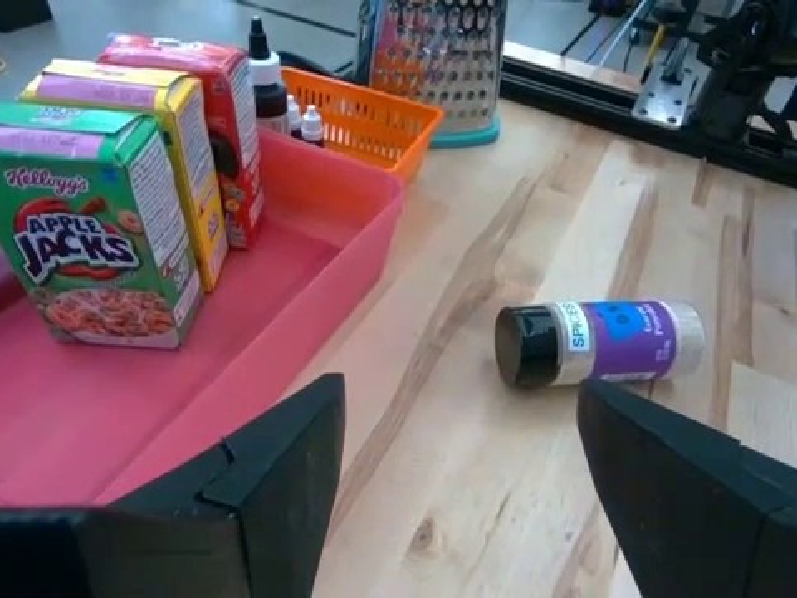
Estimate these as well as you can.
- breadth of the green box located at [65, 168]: 9 centimeters
